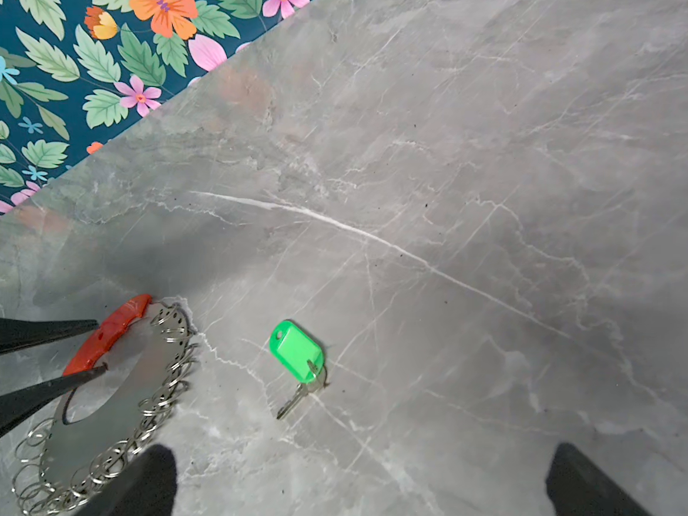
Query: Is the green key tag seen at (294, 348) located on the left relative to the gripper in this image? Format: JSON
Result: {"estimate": true}
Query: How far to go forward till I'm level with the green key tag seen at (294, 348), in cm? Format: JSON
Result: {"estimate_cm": 12.8}
